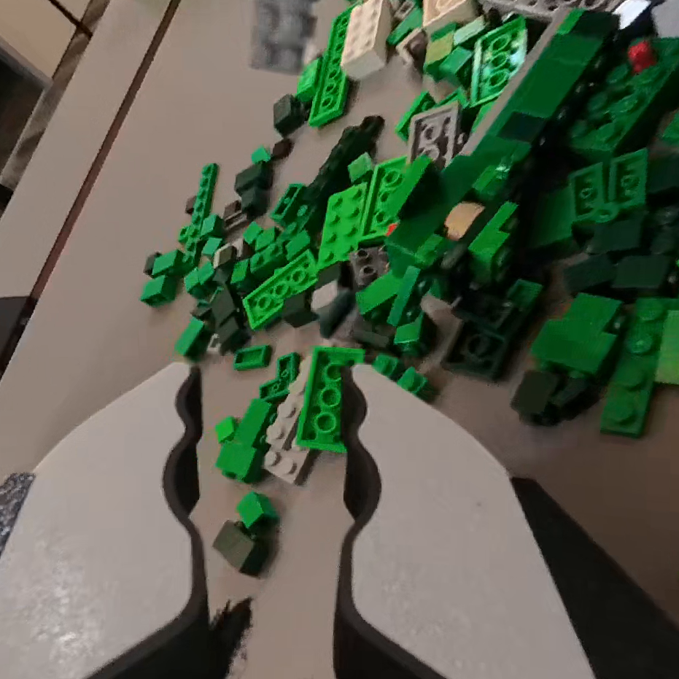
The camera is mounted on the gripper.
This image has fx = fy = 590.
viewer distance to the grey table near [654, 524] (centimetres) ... 12.2
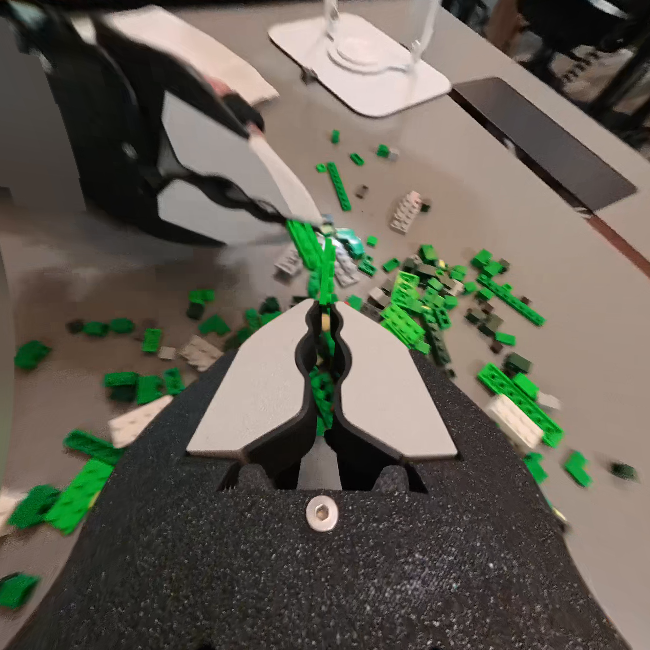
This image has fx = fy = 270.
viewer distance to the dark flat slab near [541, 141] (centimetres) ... 34.3
